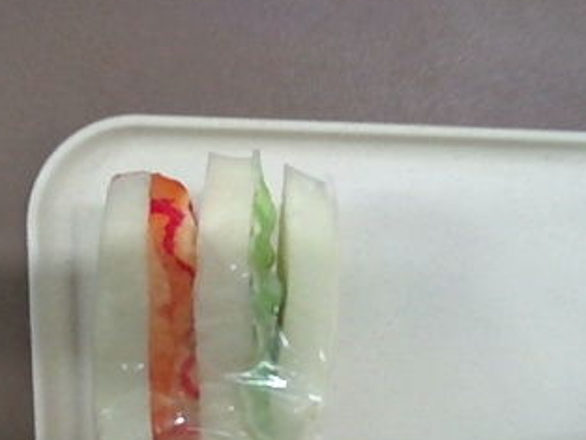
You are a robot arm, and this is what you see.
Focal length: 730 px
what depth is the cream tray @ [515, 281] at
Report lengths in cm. 23.6 cm
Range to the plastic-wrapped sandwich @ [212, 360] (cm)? 11.4 cm
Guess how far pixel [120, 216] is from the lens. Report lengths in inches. 5.0 in
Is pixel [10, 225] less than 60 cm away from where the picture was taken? yes
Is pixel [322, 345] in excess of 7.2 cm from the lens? yes
